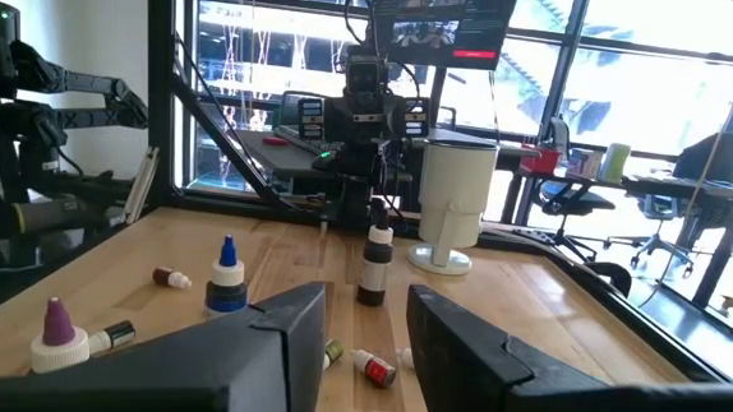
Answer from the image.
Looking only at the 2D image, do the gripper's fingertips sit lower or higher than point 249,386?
higher
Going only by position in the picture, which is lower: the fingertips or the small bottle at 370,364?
the small bottle at 370,364
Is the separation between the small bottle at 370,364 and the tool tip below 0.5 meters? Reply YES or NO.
YES
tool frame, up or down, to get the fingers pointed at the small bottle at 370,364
down
